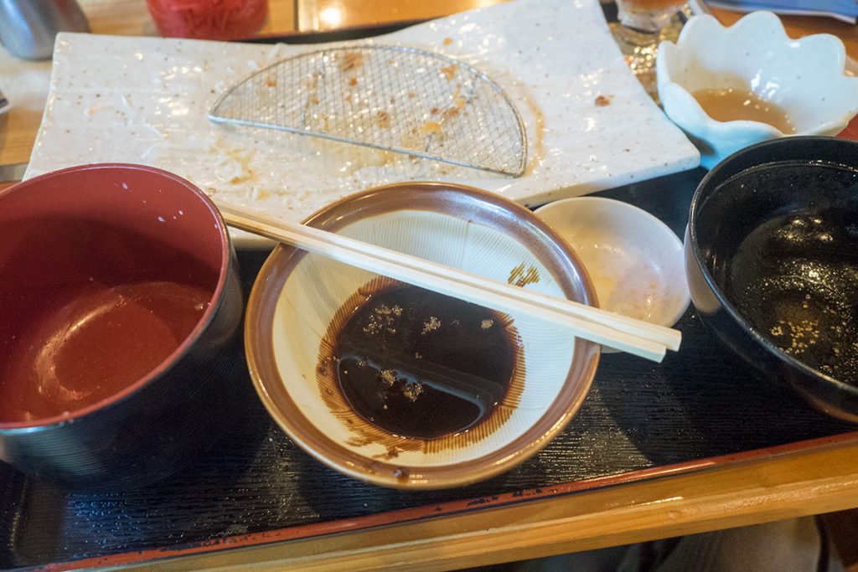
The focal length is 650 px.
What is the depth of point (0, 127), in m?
0.39
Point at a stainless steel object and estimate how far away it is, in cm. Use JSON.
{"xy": [385, 105], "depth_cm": 38.7}
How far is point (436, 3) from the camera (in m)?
0.46
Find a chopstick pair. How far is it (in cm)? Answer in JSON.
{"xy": [463, 284], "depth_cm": 25.4}
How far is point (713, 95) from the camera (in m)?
0.39
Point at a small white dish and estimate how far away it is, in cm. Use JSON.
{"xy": [624, 256], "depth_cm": 32.7}
